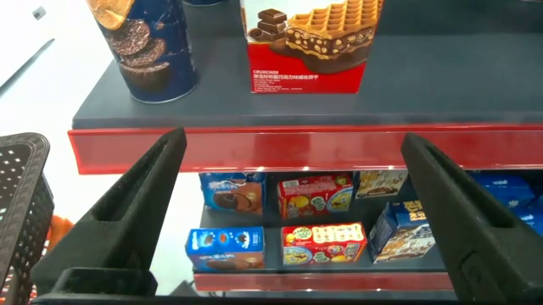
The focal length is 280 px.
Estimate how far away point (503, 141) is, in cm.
23.4
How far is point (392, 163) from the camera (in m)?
0.24
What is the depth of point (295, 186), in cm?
58.0
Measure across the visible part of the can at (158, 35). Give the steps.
Physical span ≈ 6.5 cm
Edges: (114, 57), (185, 23)
Span in pixels = √((185 - 114)² + (57 - 23)²) = 79 px
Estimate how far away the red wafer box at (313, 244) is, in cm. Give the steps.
Physical span ≈ 15.1 cm
Edges: (283, 246), (366, 241)
Span in pixels = √((366 - 283)² + (246 - 241)²) = 83 px
Distance from the camera = focal length · physical span / span in pixels = 280 · 15.1 / 83 = 50.9 cm
